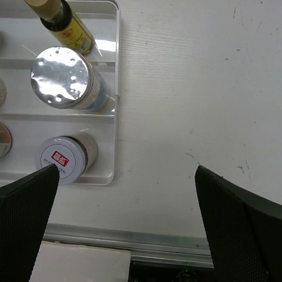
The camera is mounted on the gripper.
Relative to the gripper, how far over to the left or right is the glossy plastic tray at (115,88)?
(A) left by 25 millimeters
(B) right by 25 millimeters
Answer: (A) left by 25 millimeters
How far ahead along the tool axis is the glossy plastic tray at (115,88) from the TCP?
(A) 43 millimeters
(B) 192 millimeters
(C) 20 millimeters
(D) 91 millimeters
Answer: (B) 192 millimeters
